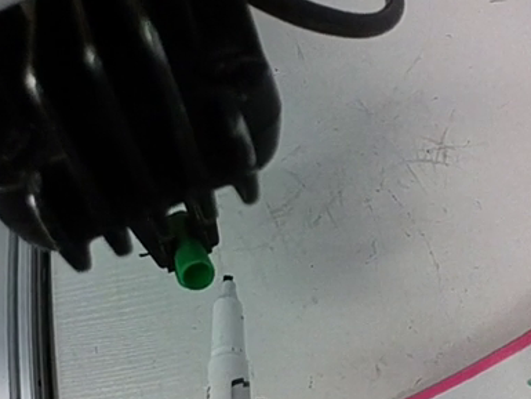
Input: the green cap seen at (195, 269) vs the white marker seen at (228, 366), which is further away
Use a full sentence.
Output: Between the green cap seen at (195, 269) and the white marker seen at (228, 366), the one lying at greater depth is the green cap.
